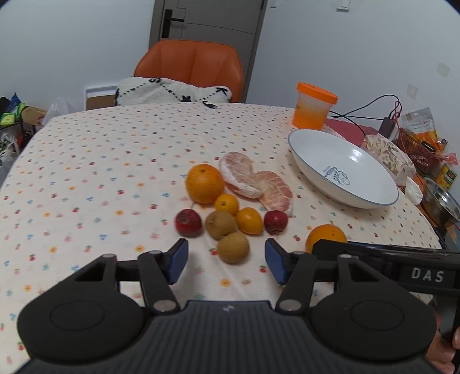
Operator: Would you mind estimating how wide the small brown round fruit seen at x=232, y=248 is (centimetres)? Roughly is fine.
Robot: 3 cm
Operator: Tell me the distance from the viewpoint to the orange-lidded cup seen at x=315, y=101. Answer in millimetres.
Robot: I'd estimate 428 mm.
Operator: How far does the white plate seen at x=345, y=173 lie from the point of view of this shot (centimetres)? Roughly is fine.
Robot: Around 34 cm.
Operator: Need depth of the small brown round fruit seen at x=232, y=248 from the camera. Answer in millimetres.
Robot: Close to 170 mm.
